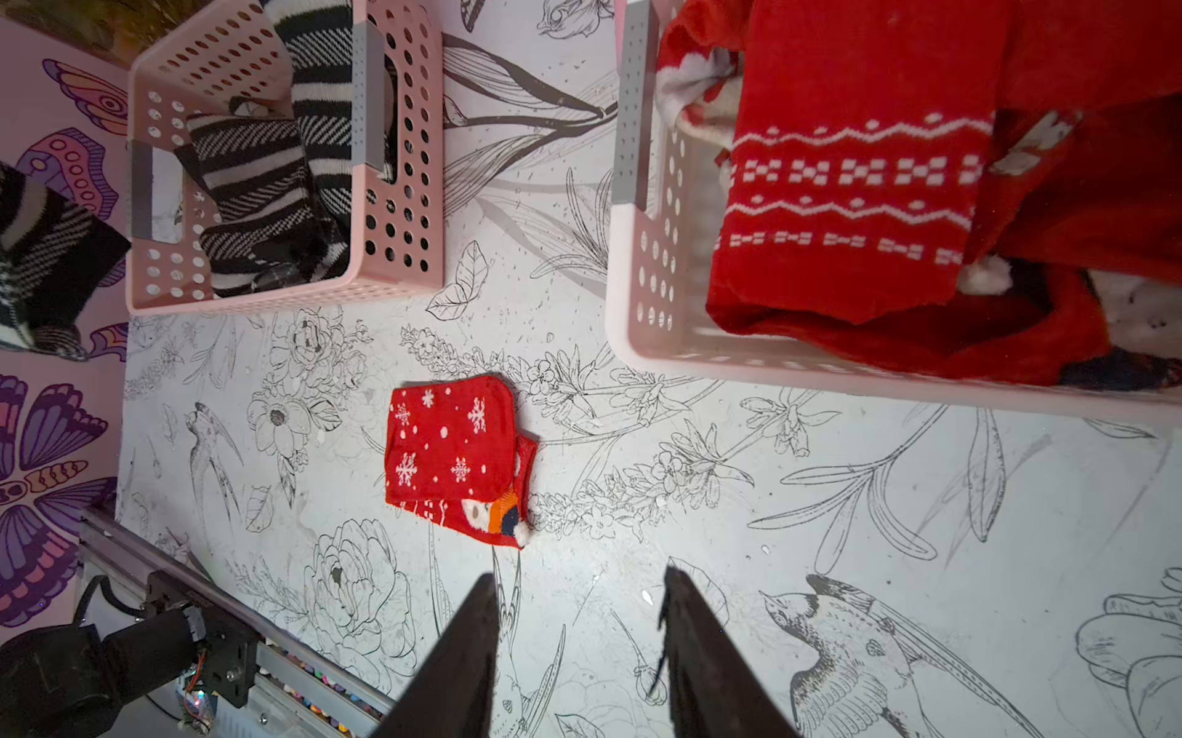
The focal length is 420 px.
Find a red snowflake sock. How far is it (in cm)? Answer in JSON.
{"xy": [457, 452], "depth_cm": 29.6}
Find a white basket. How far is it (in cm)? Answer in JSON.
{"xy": [667, 190], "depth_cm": 20.6}
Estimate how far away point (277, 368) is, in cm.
40.4
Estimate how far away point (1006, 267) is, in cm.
14.7
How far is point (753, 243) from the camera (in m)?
0.164
